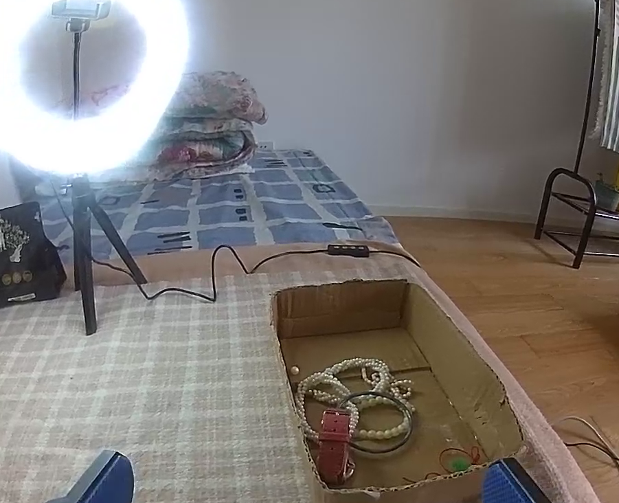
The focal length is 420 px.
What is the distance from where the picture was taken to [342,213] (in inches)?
38.33

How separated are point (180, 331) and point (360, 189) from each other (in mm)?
1487

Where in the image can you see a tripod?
(78,67)

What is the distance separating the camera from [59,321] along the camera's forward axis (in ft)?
1.61

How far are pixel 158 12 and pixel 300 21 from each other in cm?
133.1

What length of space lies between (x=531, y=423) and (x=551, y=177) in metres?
1.72

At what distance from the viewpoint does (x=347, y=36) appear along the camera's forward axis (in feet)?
5.21

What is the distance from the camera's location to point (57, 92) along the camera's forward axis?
1377 mm

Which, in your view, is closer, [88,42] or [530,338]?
[530,338]

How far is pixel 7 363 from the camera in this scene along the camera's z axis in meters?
0.41

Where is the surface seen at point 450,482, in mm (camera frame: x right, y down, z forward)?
(96, 149, 239)

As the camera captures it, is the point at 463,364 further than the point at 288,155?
No

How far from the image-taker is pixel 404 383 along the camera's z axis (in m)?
0.39

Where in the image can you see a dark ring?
(387, 435)

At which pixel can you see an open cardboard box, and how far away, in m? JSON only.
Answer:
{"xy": [466, 349], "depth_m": 0.374}

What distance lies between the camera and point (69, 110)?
0.44m

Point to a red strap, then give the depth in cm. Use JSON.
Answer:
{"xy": [336, 438], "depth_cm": 27.1}

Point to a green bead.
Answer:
(459, 462)

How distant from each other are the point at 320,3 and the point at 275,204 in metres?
1.06

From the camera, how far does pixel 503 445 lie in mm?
297

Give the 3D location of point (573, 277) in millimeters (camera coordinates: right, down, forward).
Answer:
(1066, 61, 1478)
